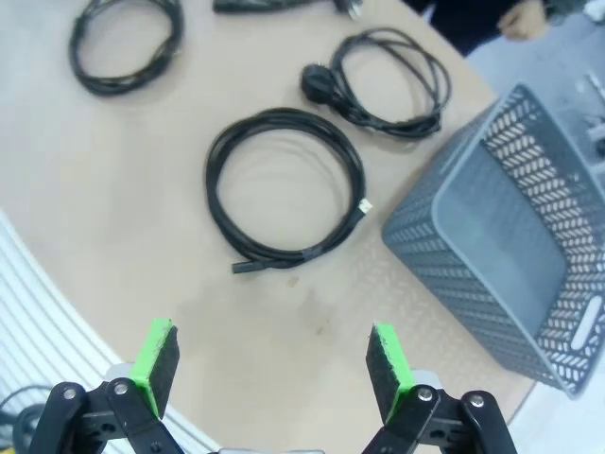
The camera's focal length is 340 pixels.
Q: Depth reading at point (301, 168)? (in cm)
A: 36.1
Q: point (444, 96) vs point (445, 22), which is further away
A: point (445, 22)
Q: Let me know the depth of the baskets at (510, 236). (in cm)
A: 40.1
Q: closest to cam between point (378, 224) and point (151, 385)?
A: point (151, 385)
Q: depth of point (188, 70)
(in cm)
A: 35.0
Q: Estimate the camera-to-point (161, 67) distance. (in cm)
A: 33.0
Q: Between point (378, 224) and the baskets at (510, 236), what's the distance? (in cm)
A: 19.7
